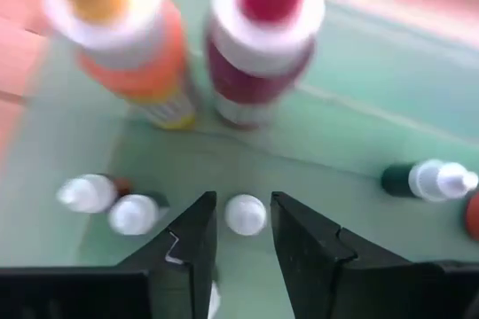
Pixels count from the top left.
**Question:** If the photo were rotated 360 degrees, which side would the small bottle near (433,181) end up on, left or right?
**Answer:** Right.

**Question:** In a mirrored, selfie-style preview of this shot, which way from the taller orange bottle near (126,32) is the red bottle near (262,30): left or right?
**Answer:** Left.

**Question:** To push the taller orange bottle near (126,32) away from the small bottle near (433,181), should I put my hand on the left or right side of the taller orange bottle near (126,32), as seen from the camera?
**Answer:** Right.

